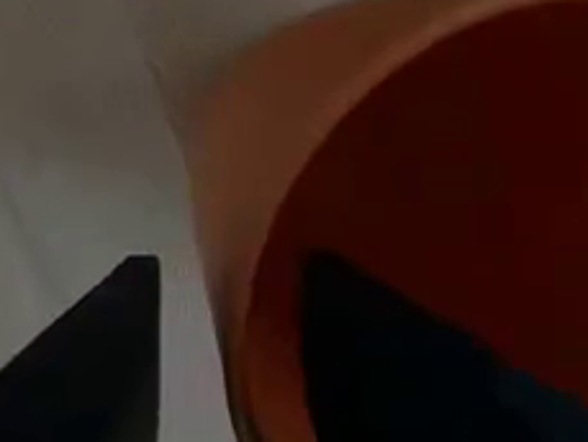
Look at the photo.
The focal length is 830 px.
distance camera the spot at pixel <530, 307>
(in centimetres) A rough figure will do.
15 centimetres
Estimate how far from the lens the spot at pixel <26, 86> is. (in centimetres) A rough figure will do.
18 centimetres
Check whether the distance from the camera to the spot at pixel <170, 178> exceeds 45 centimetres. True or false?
false
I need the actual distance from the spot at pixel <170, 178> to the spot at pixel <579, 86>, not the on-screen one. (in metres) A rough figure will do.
0.09 metres
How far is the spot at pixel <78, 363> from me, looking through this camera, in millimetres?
71 millimetres
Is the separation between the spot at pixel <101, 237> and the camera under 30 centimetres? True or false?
true
